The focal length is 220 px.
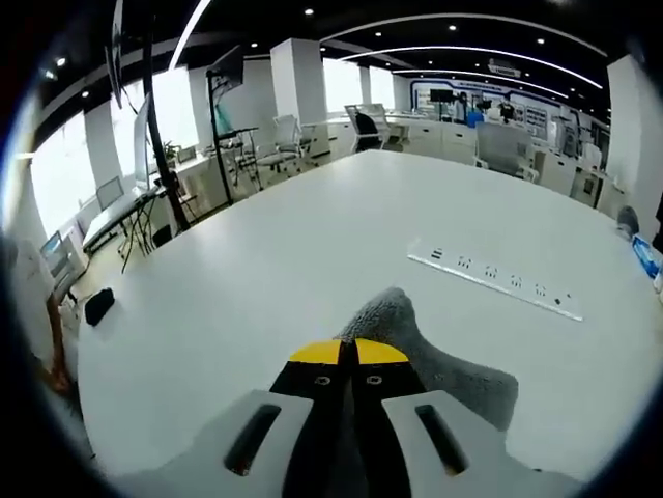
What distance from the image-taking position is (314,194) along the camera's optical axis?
509 mm

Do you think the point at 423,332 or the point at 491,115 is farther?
the point at 491,115

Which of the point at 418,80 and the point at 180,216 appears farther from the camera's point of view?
the point at 418,80

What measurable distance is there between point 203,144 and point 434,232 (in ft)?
15.076

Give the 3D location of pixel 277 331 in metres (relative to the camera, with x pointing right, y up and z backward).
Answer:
(-0.068, -0.093, -0.210)

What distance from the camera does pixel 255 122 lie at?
3889 mm

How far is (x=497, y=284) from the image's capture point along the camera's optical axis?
8.92 inches

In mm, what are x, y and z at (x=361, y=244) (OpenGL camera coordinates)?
(28, -3, -327)

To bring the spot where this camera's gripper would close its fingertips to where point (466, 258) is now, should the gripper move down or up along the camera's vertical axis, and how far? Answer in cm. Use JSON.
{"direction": "up", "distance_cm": 3.2}

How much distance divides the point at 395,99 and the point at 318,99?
3.081 meters

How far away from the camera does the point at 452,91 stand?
4.026 m

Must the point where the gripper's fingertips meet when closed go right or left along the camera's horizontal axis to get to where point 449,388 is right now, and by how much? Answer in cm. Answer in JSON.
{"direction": "right", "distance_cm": 7.3}

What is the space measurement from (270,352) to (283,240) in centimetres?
20.1

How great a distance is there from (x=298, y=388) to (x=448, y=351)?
0.539 feet

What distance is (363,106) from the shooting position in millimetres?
2257

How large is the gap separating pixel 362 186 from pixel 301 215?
0.606 ft

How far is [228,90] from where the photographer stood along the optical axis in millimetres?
1183

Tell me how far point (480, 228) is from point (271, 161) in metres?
2.785

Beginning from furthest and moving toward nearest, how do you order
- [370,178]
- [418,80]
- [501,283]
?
[418,80], [370,178], [501,283]

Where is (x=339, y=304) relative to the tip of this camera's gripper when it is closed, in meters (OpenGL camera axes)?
(-0.014, -0.013, -0.109)

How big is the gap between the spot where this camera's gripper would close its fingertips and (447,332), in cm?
11.6

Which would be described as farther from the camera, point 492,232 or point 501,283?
point 492,232

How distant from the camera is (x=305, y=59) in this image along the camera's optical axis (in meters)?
3.158

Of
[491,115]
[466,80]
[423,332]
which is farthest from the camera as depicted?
[466,80]

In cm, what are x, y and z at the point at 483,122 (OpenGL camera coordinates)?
(133.1, 112.8, -153.3)

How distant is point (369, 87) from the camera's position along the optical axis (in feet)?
16.570

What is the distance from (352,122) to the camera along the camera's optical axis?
2.092 m
